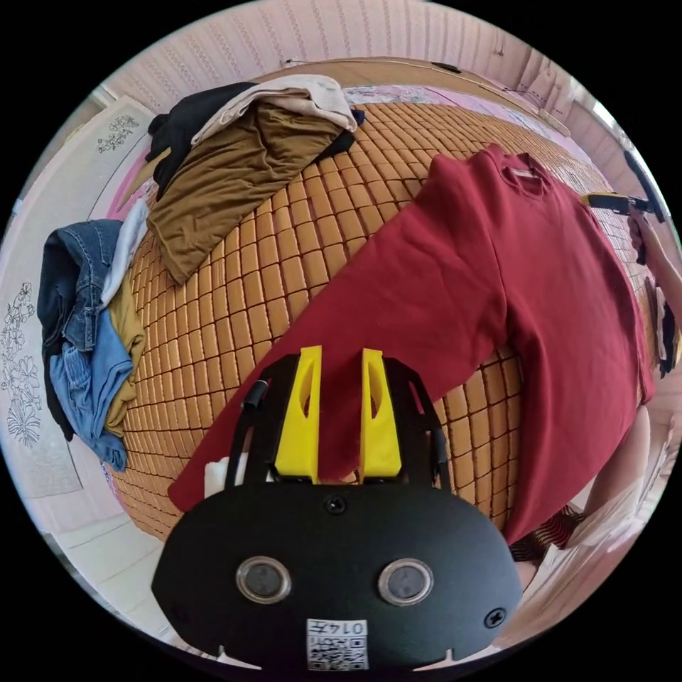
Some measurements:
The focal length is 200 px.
Which one is closer up, pixel (481, 457) or pixel (240, 268)?
(A) pixel (240, 268)
(B) pixel (481, 457)
=> (B) pixel (481, 457)
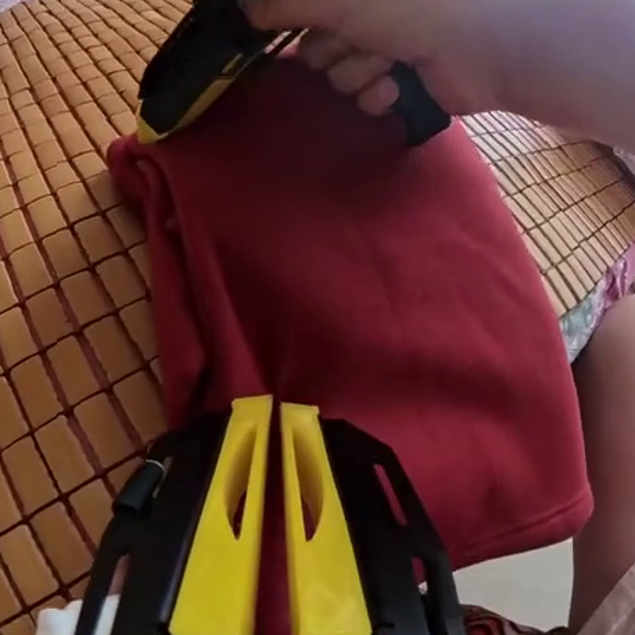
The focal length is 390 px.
Which one is closer up, pixel (603, 248) or pixel (25, 538)?
(A) pixel (25, 538)
(B) pixel (603, 248)
=> (A) pixel (25, 538)
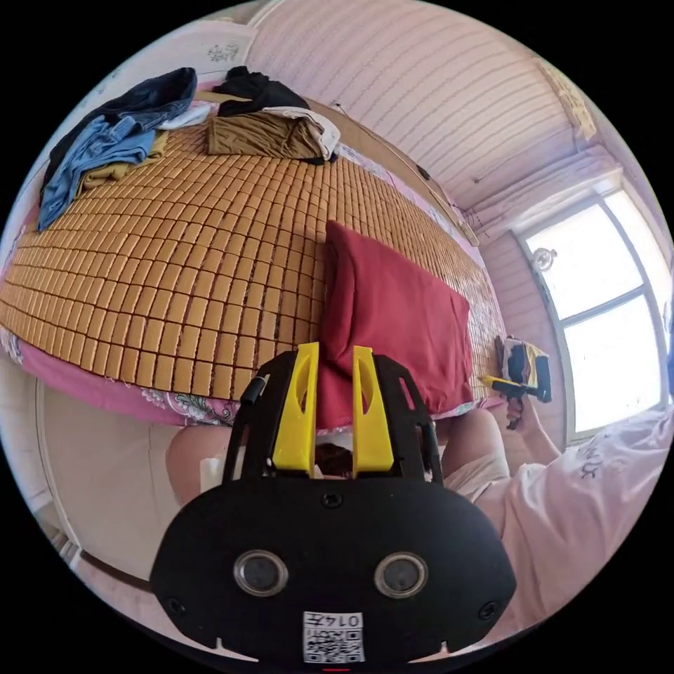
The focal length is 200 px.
Which one is closer up, pixel (500, 302) or pixel (239, 265)?
(A) pixel (239, 265)
(B) pixel (500, 302)
=> (A) pixel (239, 265)
